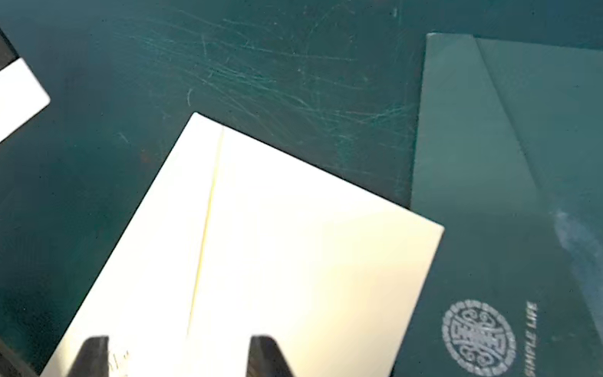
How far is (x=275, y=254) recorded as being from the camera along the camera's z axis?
0.222 meters

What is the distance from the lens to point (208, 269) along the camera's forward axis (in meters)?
0.221

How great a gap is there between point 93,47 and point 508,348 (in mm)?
227

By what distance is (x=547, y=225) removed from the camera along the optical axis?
22.0 cm

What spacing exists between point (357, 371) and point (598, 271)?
8.6 cm

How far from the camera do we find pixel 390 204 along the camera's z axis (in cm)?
22.6

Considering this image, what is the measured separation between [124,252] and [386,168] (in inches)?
4.59

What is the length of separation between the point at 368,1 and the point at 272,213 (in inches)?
4.49

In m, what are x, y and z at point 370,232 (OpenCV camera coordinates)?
(0.024, 0.014, 0.222)

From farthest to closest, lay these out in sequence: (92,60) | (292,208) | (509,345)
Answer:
(92,60), (292,208), (509,345)

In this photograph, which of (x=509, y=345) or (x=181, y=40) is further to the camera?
(x=181, y=40)

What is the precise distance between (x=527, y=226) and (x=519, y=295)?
2.4 centimetres

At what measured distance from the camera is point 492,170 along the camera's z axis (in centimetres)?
22.8

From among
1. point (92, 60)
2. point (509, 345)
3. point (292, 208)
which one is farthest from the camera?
point (92, 60)

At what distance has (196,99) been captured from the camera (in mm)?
253

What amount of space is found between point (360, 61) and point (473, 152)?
0.061m

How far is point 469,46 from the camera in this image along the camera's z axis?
249 mm

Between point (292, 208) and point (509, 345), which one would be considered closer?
point (509, 345)

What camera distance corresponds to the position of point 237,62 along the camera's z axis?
259mm

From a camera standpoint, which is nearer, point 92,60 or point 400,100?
point 400,100

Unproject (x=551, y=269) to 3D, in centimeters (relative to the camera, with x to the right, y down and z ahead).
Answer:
(8.1, 2.2, 21.4)

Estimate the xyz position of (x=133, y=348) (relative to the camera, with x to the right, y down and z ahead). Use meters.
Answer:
(-0.068, 0.059, 0.211)

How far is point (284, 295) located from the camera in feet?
0.707
